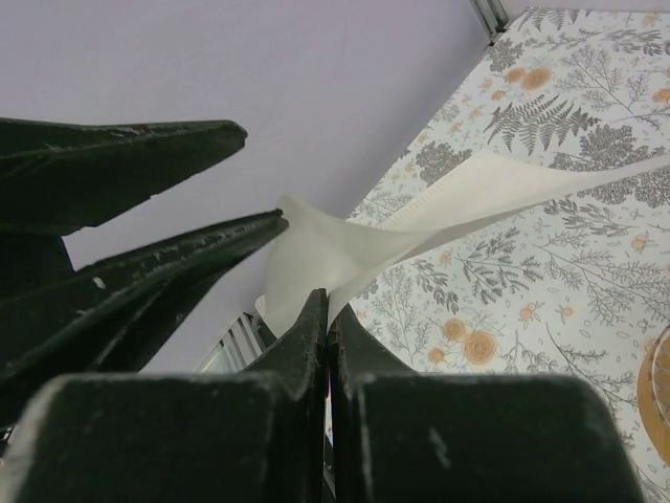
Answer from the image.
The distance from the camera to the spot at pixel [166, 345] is 0.777 meters.
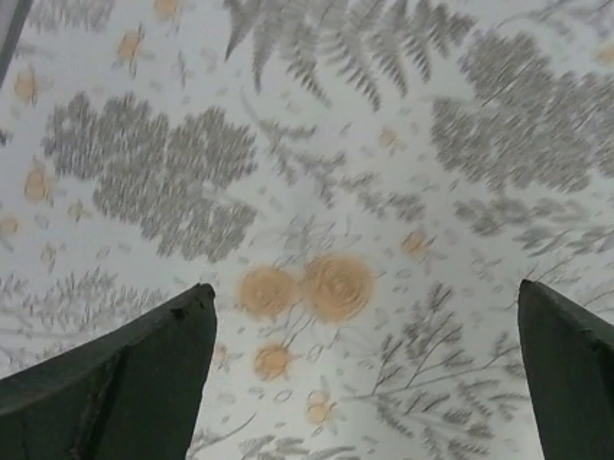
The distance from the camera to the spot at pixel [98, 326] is 0.326 meters.
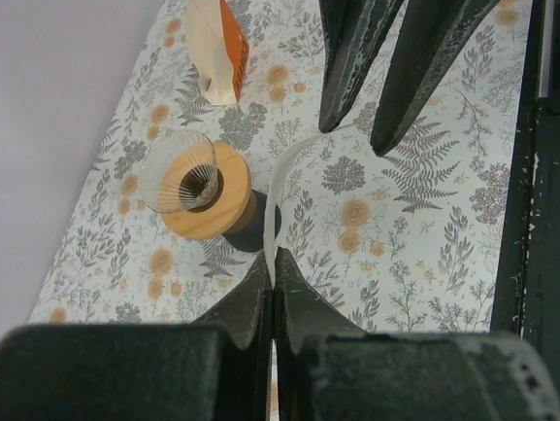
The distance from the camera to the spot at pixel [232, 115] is 0.654 meters.
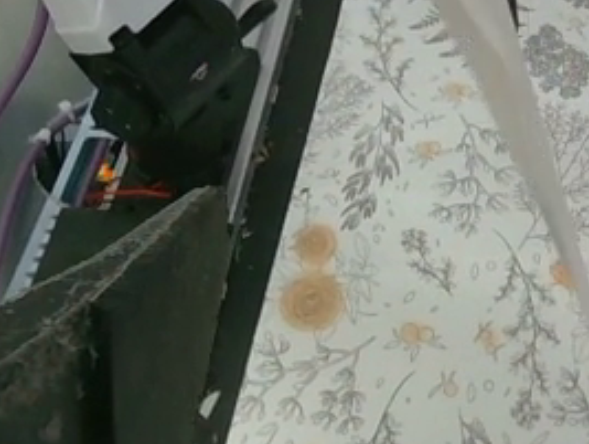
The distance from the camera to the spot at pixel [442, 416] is 0.509 meters.
